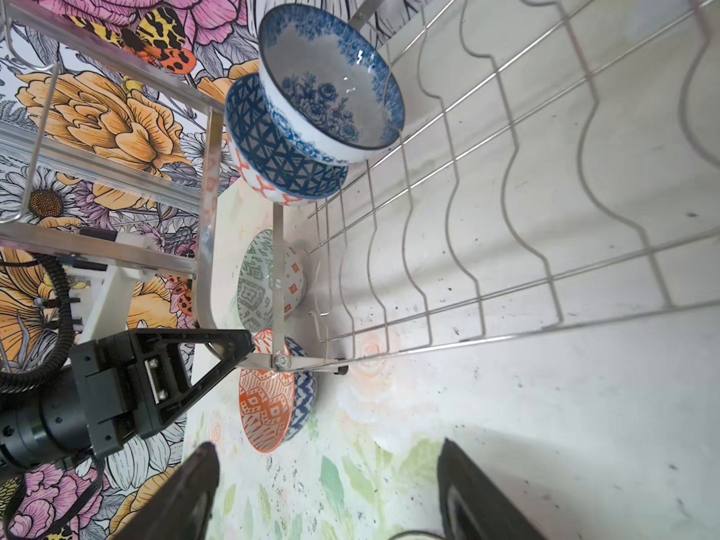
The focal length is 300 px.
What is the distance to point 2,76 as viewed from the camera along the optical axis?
1.325 feet

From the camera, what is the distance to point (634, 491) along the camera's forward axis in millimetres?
157

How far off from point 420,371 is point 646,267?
145 millimetres

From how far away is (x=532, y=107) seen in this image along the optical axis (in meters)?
0.23

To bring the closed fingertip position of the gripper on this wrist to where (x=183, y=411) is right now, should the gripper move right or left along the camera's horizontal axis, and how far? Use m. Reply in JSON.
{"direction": "left", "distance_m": 0.105}

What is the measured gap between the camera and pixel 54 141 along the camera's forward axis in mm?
534

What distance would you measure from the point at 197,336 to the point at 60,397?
0.09 m

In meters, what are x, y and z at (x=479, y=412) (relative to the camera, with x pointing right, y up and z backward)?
(0.079, -0.091, -0.211)

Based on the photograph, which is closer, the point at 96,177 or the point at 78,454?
the point at 78,454

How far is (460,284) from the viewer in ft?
0.78

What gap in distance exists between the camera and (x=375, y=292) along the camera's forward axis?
29.3 cm

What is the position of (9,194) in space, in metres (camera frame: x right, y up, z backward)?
(-0.655, 0.134, -0.500)

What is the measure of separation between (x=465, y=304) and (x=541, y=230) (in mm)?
65

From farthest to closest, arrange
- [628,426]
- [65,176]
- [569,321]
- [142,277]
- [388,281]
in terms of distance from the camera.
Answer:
1. [65,176]
2. [388,281]
3. [142,277]
4. [569,321]
5. [628,426]

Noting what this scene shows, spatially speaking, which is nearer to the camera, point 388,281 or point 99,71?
point 388,281

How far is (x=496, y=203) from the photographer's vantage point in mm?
229

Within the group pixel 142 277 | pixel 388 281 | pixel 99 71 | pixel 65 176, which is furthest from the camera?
pixel 65 176

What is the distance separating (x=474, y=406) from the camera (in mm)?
214

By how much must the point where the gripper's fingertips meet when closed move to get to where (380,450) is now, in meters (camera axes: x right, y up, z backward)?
(0.028, -0.091, -0.167)

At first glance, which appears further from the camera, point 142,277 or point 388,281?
point 388,281

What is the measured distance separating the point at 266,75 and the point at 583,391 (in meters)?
0.25

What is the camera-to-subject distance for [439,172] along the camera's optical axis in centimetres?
26.7

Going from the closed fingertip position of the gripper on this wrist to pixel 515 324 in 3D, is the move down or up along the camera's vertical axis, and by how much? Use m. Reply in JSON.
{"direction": "up", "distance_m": 0.022}

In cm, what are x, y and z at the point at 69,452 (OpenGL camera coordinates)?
(-18.3, -10.7, -16.4)

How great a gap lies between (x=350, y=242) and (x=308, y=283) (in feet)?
0.28

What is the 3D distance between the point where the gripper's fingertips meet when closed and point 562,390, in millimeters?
157

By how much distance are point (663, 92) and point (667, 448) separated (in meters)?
0.17
